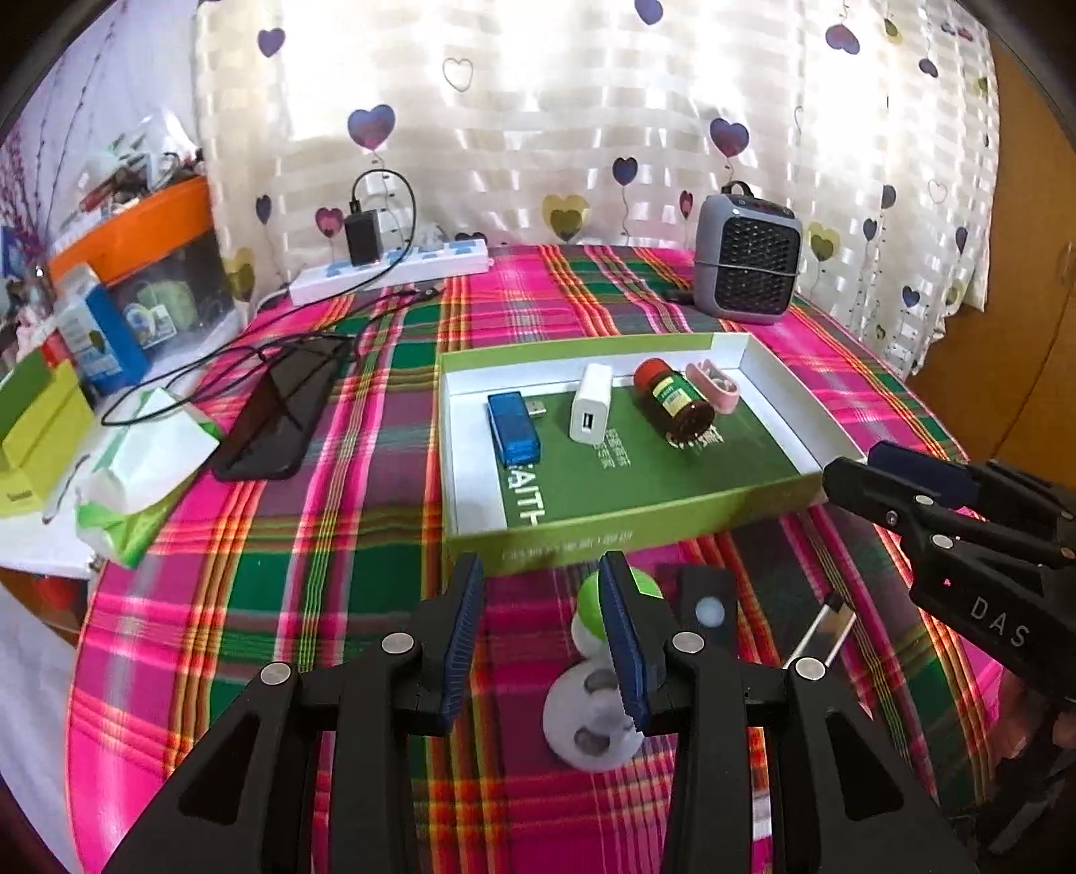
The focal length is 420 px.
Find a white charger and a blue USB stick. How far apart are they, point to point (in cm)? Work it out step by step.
White charger: pixel (588, 423), depth ≈ 23.8 cm
Blue USB stick: pixel (510, 420), depth ≈ 23.8 cm
Gap in the image plane ≈ 4.5 cm
Depth gap = 23.8 − 23.8 = 0.0 cm
Distance = √(gap in the image plane² + depth gap²) = √(4.5² + 0.0²) = 4.5 cm
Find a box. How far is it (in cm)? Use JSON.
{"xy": [629, 493], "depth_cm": 21.9}
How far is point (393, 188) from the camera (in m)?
0.449
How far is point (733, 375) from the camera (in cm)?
30.3
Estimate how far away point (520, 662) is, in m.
0.157
